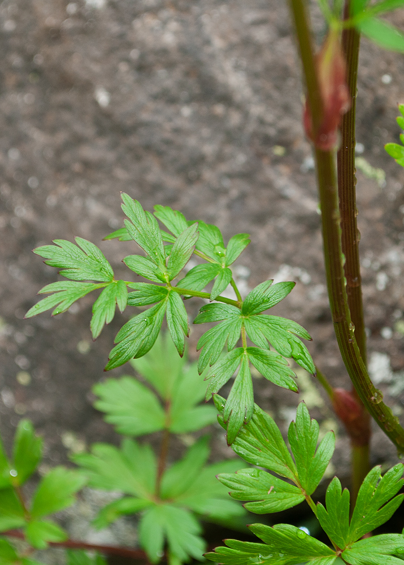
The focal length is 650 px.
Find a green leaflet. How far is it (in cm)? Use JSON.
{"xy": [308, 450], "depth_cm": 22.1}
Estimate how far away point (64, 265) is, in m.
0.211
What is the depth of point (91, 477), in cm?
32.6
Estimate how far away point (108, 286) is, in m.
0.210
